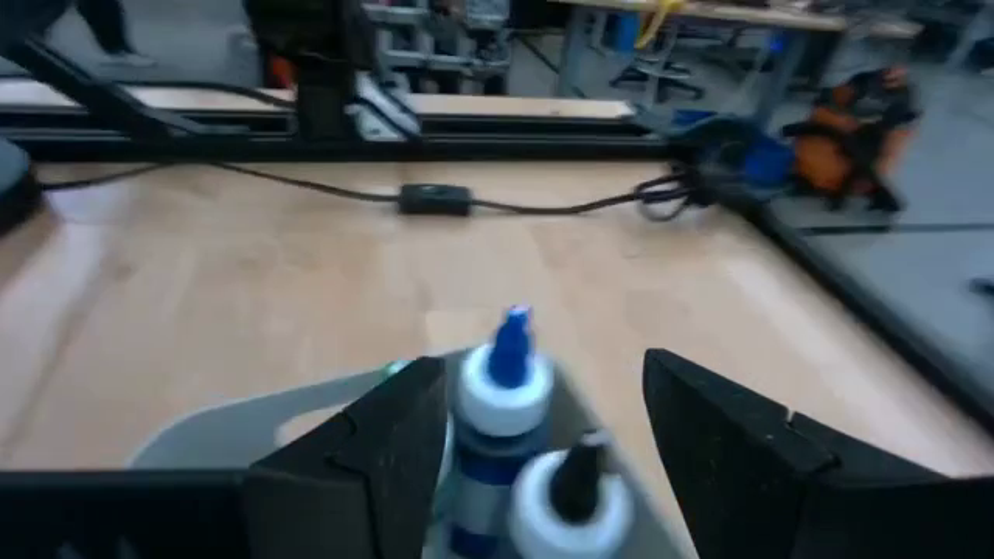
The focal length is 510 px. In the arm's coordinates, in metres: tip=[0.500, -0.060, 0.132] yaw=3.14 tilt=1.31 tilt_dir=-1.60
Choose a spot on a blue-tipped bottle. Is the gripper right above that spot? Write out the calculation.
Blue-tipped bottle: at (497, 387)
Going straight down, the gripper lands at: (526, 470)
Error right in the image ≈ -0.008 m
Error up in the image ≈ 0.023 m
Image right, in the arm's axes = (cos(yaw), sin(yaw)) = (cos(3.14), sin(3.14)) = (-1.000, 0.002)
Image up, in the arm's axes = (-sin(yaw), cos(yaw)) = (-0.002, -1.000)
Move = error right · image right + error up · image up = -0.008 · (-1.000, 0.002) + 0.023 · (-0.002, -1.000) = (0.008, -0.023) m
Target = tip + move = (0.500, -0.060) + (0.008, -0.023) = (0.508, -0.083) m
Distance to move = √(0.008² + (-0.023)²) = 0.024 m
Lined up (within 0.02 m)? 0.024 ≥ 0.02, so no
